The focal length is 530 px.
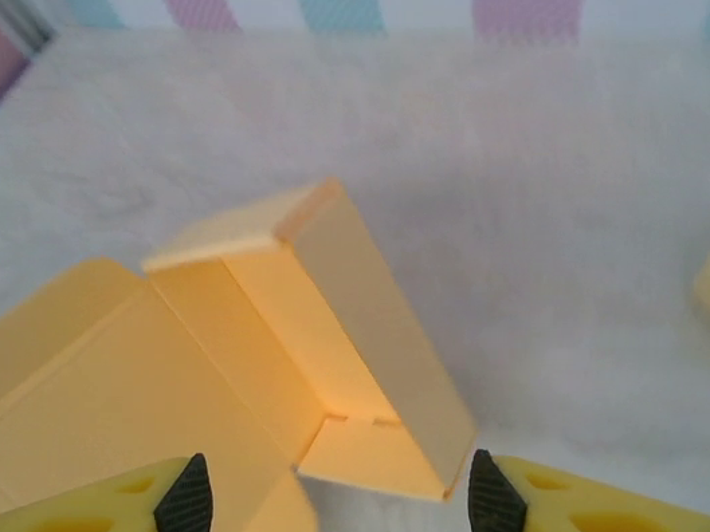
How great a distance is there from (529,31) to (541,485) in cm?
47.7

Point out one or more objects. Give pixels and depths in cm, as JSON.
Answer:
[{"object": "box", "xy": [365, 324], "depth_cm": 20.6}]

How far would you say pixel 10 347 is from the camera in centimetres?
19.4

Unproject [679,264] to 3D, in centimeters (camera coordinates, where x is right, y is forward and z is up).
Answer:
(20.4, 34.0, 0.1)

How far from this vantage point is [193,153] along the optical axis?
0.51m

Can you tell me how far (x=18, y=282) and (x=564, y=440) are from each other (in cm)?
47.7

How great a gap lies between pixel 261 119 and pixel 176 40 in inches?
7.89

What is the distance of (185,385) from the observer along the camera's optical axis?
23.7 centimetres

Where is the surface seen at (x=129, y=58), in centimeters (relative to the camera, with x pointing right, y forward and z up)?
(-26.8, 61.9, 24.7)

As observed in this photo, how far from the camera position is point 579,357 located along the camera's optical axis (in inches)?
12.81

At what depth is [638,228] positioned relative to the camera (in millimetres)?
359

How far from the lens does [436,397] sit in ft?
0.78

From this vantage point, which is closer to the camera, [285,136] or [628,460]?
[628,460]

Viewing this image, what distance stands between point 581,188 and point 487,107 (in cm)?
10.9

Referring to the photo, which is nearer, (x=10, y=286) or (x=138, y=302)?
(x=138, y=302)

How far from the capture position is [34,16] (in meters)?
0.70

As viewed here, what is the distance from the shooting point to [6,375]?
192 millimetres

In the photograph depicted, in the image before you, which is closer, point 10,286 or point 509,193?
point 509,193
